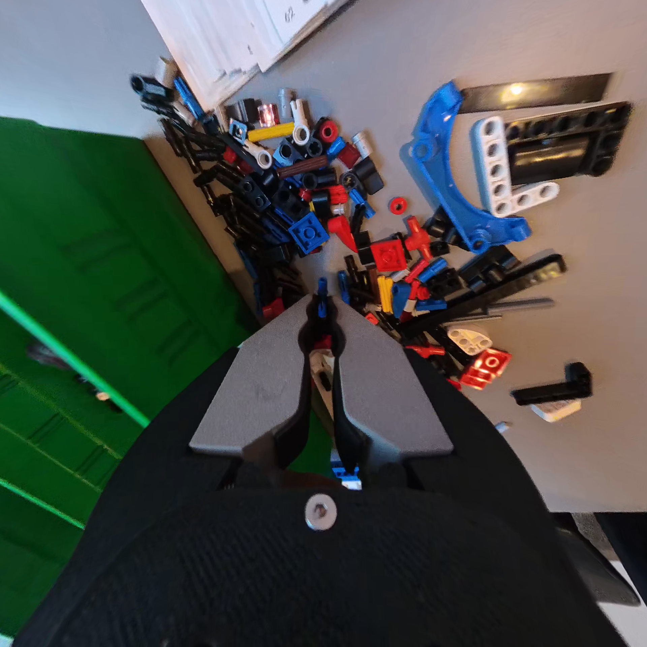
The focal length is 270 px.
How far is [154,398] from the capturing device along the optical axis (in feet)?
0.344

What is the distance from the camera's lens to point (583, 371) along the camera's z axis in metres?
0.159

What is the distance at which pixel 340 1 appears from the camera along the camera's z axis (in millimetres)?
90

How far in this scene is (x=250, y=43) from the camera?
0.104 m

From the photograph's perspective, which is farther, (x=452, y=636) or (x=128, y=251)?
(x=128, y=251)

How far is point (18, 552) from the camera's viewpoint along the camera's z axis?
0.279 metres

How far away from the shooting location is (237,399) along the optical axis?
0.077m

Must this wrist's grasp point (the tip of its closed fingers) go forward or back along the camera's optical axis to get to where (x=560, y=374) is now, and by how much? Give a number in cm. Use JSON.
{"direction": "forward", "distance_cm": 1.8}

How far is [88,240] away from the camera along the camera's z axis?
3.90 inches

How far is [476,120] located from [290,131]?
0.078m

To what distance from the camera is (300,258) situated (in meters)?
0.159

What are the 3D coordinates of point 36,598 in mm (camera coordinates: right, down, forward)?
(-288, 277, 273)

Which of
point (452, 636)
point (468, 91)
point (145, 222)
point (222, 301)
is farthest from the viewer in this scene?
point (222, 301)

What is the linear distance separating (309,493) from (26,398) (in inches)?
11.13

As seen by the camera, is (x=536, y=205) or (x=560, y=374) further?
(x=560, y=374)

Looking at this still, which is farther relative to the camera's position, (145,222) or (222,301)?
(222,301)

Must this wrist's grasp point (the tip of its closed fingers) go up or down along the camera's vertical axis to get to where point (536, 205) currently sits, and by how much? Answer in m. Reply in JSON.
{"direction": "up", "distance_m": 0.039}

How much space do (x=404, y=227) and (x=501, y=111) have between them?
5.5 cm

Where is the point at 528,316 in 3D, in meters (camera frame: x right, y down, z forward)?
(0.116, -0.004, 0.154)

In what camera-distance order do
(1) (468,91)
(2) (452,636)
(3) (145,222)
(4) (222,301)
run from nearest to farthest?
(2) (452,636), (1) (468,91), (3) (145,222), (4) (222,301)

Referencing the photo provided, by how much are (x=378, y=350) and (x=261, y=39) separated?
0.407ft

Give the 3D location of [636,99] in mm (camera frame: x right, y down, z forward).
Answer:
(113, -81, 98)

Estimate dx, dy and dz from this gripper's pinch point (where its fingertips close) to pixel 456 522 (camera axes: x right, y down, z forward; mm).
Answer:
(24, 51, -104)

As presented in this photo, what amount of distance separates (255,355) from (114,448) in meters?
0.265

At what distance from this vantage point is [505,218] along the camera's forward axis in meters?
0.123

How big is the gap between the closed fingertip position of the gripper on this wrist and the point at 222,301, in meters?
0.062

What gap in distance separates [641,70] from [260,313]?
19.3 centimetres
